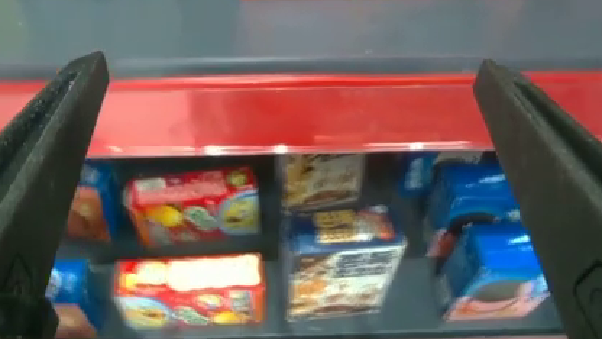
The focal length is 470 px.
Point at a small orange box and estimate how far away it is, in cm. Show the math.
Position in the image: (184, 291)
Edges: (114, 296), (263, 287)
Size in pixels = √((263 − 114)² + (296 − 287)²) = 149 px
Real size ≈ 14.9 cm
Distance from the camera = focal length × real size ÷ size in pixels = 470 × 14.9 ÷ 149 = 47.0 cm
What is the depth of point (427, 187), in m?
0.61
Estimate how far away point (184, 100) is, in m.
0.23
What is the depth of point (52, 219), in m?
0.09
